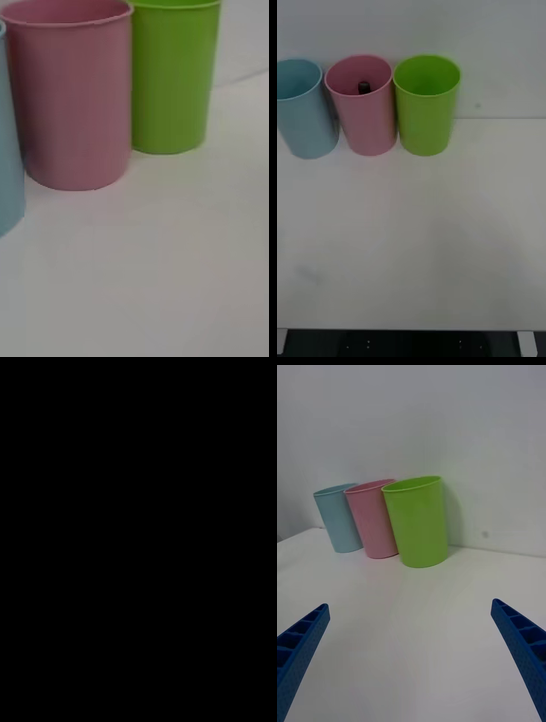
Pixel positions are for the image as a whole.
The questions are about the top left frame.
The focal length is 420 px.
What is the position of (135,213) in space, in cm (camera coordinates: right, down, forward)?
(0.1, 4.4, 52.8)

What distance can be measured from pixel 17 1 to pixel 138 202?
30.2cm

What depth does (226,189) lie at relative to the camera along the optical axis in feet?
1.87

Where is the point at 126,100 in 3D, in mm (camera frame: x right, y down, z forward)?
(-10, -102, 542)

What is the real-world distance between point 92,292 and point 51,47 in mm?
264

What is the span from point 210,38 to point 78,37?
0.21 m

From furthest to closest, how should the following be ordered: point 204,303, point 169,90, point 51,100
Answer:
point 169,90 > point 51,100 > point 204,303

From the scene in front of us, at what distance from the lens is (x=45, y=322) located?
0.39 metres

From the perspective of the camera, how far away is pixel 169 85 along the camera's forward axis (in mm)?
577

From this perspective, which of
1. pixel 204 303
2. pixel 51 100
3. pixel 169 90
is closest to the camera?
pixel 204 303

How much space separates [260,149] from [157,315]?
364mm

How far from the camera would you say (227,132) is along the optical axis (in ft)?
2.31

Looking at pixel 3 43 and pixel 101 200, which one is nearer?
pixel 3 43

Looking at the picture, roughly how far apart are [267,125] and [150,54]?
28.4cm

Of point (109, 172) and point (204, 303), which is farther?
point (109, 172)

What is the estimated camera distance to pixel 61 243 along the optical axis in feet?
1.59

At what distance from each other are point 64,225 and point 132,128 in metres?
0.20

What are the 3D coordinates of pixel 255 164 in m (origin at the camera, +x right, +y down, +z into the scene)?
(0.183, -0.022, 0.623)

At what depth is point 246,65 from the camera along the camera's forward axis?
883 mm

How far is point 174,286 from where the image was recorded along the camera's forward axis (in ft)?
1.40

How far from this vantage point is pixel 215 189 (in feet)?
1.87

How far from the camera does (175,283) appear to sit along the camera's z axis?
43.0 centimetres
